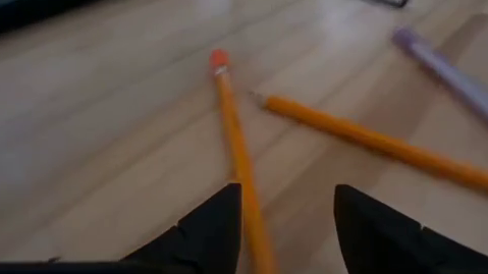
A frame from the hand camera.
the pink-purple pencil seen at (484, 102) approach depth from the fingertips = 7.3 cm
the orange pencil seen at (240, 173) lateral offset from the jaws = left: 1.9 cm
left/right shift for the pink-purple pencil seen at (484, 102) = right: 10.6 cm
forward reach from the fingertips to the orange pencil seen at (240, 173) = 3.2 cm
